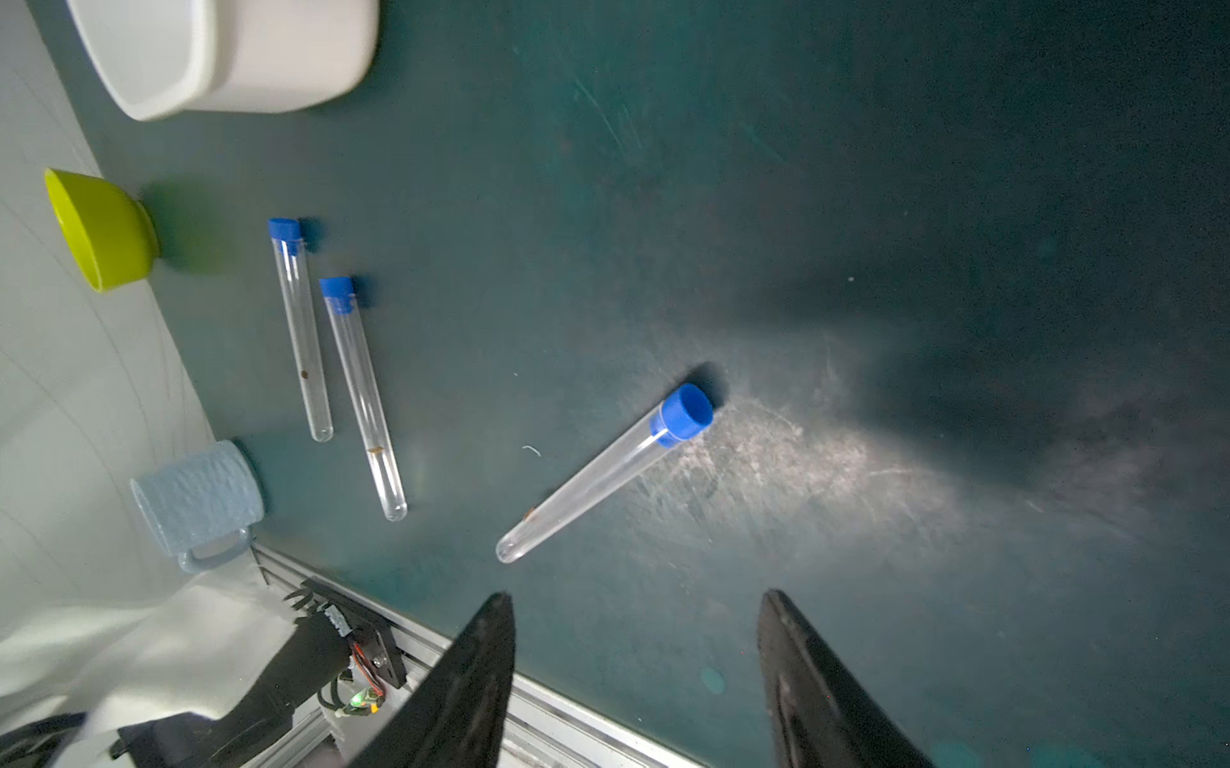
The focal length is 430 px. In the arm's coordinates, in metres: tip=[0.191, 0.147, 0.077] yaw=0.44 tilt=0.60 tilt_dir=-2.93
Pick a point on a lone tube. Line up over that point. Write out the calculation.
Lone tube: at (600, 474)
Where the gripper would land: (746, 470)
Gap right in the image ≈ -0.063 m
Gap up in the image ≈ -0.021 m
Image right, in the arm's axes = (cos(yaw), sin(yaw)) = (cos(0.44), sin(0.44)) = (0.905, 0.426)
Image up, in the arm's axes = (-sin(yaw), cos(yaw)) = (-0.426, 0.905)
Move = gap right × image right + gap up × image up = -0.063 × (0.905, 0.426) + (-0.021) × (-0.426, 0.905) = (-0.048, -0.046) m
New position = tip + move = (0.191, 0.147) + (-0.048, -0.046) = (0.143, 0.101) m
Length of the move = √((-0.048)² + (-0.046)²) = 0.066 m
Lined up before the move (within 0.02 m)? 0.066 ≥ 0.02, so no
